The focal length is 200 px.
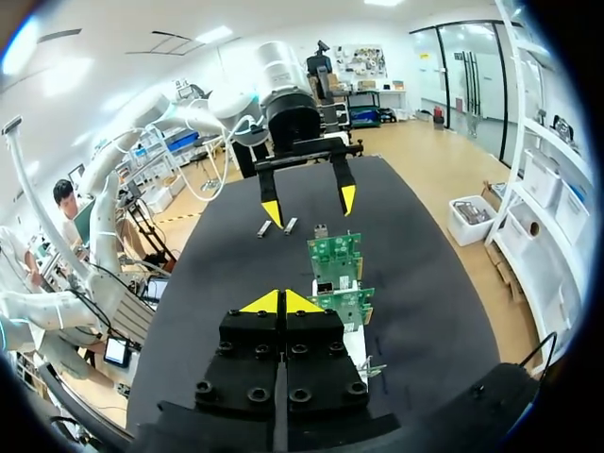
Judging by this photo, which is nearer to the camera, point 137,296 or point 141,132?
point 141,132

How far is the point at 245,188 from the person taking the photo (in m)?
0.72

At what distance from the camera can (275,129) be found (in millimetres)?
236

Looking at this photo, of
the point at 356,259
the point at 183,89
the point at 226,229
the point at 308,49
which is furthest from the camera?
the point at 183,89

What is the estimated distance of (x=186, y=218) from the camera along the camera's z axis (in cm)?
223.6

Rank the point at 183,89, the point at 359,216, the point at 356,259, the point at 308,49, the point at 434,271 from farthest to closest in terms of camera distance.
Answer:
the point at 183,89 → the point at 308,49 → the point at 359,216 → the point at 434,271 → the point at 356,259

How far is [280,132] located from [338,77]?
11.973 ft

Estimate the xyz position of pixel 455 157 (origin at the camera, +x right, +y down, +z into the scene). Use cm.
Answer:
(219.7, -82.9, 185.0)

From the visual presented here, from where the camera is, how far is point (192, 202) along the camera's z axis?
2.53 metres

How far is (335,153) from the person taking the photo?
259mm

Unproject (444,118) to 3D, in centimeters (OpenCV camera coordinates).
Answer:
(308.7, -202.4, 267.7)

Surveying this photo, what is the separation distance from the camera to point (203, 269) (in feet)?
1.46

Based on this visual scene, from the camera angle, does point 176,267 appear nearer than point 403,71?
Yes

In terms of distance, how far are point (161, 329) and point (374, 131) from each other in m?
3.60

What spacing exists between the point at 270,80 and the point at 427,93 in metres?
4.49

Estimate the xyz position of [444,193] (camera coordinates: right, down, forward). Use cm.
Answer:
(144.8, -24.2, 144.0)

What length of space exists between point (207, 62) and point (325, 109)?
2675 mm

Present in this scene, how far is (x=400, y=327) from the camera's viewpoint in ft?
0.79

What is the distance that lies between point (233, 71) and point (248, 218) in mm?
3667

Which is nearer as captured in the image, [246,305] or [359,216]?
[246,305]

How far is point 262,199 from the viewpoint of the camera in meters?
0.26

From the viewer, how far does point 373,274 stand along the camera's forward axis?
1.094ft

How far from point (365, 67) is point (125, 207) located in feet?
13.19
